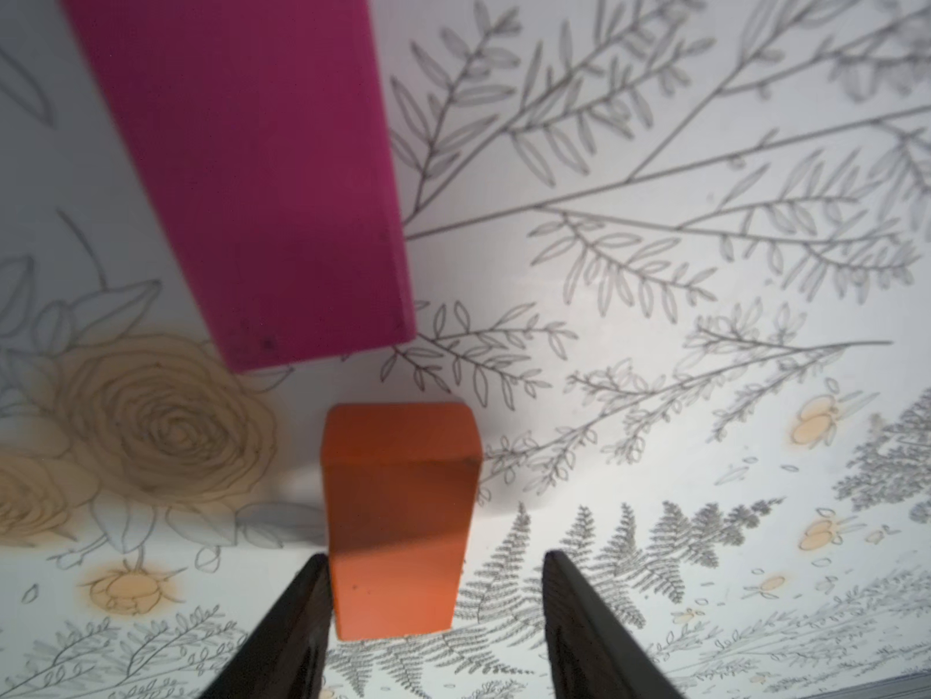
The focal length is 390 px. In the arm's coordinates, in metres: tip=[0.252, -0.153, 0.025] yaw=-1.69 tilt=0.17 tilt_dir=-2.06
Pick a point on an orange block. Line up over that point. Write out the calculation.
Orange block: pixel (401, 520)
Going straight down, the gripper lands at: (432, 568)
Error right in the image ~ -0.007 m
Error up in the image ~ 0.022 m
Image right, in the arm's axes = (cos(yaw), sin(yaw)) = (cos(-1.69), sin(-1.69)) = (-0.119, -0.993)
Image up, in the arm's axes = (-sin(yaw), cos(yaw)) = (0.993, -0.119)
Move = error right * image right + error up * image up = -0.007 * (-0.119, -0.993) + 0.022 * (0.993, -0.119) = (0.023, 0.004) m
Target = tip + move = (0.252, -0.153) + (0.023, 0.004) = (0.275, -0.149) m
Distance to move = sqrt(0.023**2 + 0.004**2) = 0.023 m
Already lined up (within 0.02 m)? 0.023 >= 0.02, so no
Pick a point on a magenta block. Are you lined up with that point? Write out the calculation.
Magenta block: pixel (255, 181)
Going straight down, the gripper lands at: (432, 568)
Error right in the image ~ -0.021 m
Error up in the image ~ 0.085 m
Image right, in the arm's axes = (cos(yaw), sin(yaw)) = (cos(-1.69), sin(-1.69)) = (-0.119, -0.993)
Image up, in the arm's axes = (-sin(yaw), cos(yaw)) = (0.993, -0.119)
Move = error right * image right + error up * image up = -0.021 * (-0.119, -0.993) + 0.085 * (0.993, -0.119) = (0.087, 0.011) m
Target = tip + move = (0.252, -0.153) + (0.087, 0.011) = (0.339, -0.142) m
Distance to move = sqrt(0.087**2 + 0.011**2) = 0.088 m
Lined up (within 0.02 m)? 0.088 >= 0.02, so no
